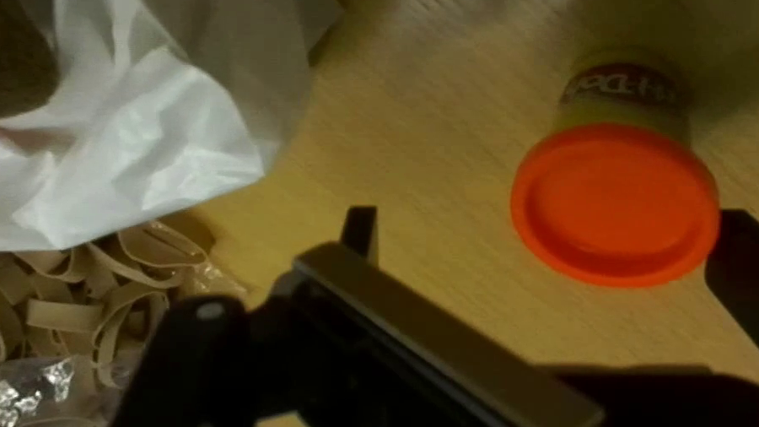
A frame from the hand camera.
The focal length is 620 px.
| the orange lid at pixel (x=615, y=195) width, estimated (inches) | 1.9 |
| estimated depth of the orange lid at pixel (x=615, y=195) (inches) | 5.8 |
